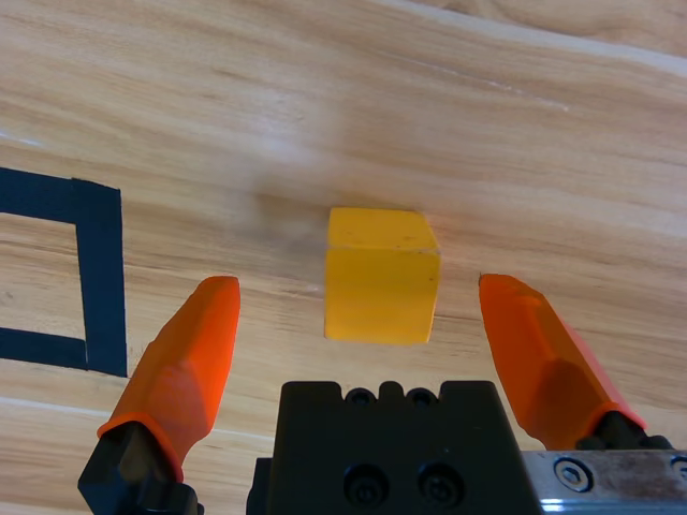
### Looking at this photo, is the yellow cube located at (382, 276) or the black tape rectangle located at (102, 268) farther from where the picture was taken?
The black tape rectangle

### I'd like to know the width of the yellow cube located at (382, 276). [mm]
39mm

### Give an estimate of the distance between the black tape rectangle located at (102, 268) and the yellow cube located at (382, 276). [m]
0.131m

